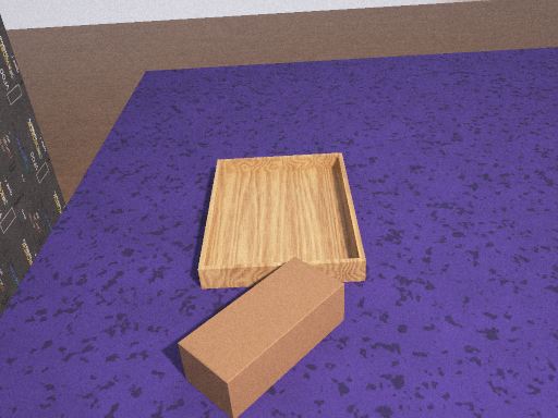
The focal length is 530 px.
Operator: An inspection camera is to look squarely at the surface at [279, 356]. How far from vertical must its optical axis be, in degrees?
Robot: About 90 degrees
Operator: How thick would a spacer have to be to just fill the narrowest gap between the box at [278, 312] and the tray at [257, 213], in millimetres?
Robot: About 11 mm
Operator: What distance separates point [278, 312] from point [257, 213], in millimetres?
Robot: About 203 mm
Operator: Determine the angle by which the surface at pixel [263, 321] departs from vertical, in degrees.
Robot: About 90 degrees
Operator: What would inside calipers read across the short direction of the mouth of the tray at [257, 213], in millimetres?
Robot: About 148 mm
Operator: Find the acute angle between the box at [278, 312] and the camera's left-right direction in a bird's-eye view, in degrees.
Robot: About 47 degrees
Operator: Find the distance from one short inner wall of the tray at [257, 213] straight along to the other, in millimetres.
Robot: About 205 mm
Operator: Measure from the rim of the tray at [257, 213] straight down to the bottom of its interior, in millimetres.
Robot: About 19 mm
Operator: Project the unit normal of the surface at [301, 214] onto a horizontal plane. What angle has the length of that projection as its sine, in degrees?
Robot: About 0 degrees
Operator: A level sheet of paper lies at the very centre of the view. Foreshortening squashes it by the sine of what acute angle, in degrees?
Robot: About 34 degrees
